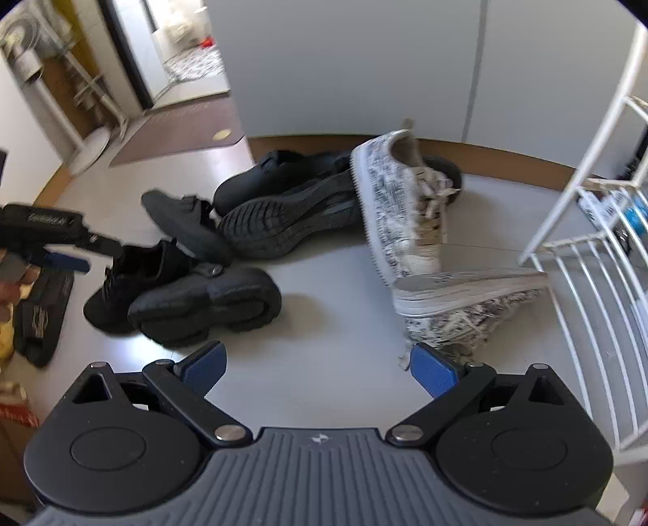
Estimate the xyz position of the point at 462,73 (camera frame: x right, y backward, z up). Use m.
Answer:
(0.258, -0.413, 0.372)

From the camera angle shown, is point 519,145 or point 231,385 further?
point 519,145

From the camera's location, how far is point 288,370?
0.45 metres

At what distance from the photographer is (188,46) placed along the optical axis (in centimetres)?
184.4

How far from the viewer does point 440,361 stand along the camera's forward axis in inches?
3.82

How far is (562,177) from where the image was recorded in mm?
532

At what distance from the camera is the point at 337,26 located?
1.270ft

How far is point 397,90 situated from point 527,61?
10.67 inches

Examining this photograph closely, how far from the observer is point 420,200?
42.1 cm

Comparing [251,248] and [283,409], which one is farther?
[251,248]

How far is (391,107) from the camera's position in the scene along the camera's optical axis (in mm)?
518

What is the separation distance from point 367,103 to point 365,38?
0.470 ft

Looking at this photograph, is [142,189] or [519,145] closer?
[519,145]

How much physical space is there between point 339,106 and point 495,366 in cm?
56.3

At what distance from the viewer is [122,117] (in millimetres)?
976

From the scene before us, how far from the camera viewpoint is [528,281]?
1.207 ft

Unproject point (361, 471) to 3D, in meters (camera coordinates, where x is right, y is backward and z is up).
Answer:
(0.007, -0.047, -0.037)

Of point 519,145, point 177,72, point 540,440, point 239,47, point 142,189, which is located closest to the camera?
point 540,440

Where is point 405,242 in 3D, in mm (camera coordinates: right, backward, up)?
(123, -431, 50)

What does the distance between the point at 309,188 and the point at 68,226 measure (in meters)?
0.41

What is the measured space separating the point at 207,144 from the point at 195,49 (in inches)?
75.83

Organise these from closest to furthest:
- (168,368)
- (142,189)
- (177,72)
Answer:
1. (168,368)
2. (142,189)
3. (177,72)

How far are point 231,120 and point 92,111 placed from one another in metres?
0.79
